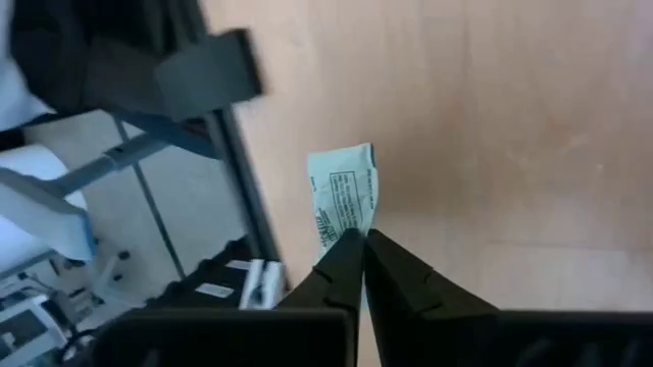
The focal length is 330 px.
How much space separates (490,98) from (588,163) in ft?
0.099

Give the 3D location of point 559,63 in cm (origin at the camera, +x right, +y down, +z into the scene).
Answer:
(5.8, -3.0, 8.1)

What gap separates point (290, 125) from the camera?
0.439ft

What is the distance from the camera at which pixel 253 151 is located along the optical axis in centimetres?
15.0

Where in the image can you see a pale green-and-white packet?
(343, 200)

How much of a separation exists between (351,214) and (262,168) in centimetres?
5.8

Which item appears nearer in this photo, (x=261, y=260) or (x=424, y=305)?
(x=424, y=305)

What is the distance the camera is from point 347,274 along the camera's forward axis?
0.072 metres

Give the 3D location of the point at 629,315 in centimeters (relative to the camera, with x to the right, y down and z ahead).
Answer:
(3.3, 1.4, 3.6)

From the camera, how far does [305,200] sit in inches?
5.74

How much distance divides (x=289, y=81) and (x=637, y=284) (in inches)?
4.92

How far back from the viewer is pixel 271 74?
0.128m

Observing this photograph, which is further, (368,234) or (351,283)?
(368,234)

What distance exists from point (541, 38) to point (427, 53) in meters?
0.028

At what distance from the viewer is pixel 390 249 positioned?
0.088 meters

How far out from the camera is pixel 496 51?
87 millimetres

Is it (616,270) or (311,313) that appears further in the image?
(616,270)

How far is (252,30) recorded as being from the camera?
0.124 m
